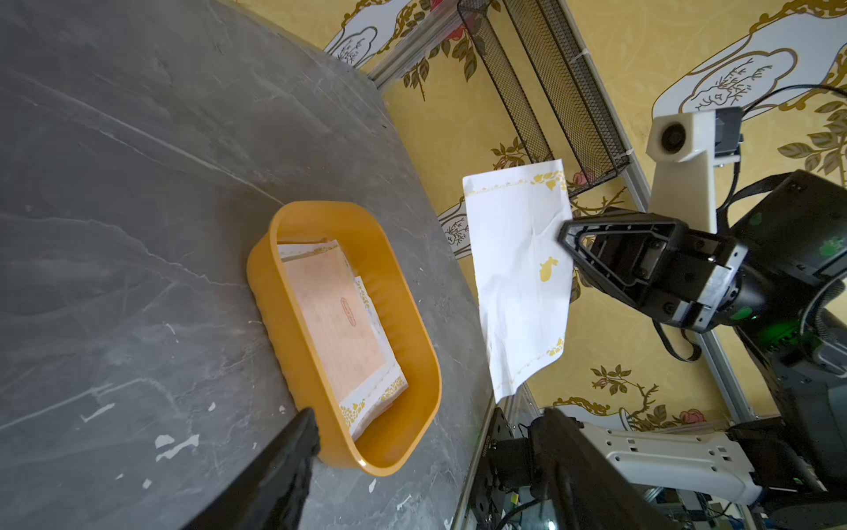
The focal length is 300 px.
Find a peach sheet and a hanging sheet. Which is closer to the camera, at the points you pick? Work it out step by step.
Peach sheet: pixel (338, 320), depth: about 32.0 cm
Hanging sheet: pixel (517, 274), depth: about 19.5 cm
Compare the depths: 19.5 < 32.0
Answer: hanging sheet
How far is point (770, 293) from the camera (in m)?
0.194
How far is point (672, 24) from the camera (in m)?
0.543
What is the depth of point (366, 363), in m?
0.327
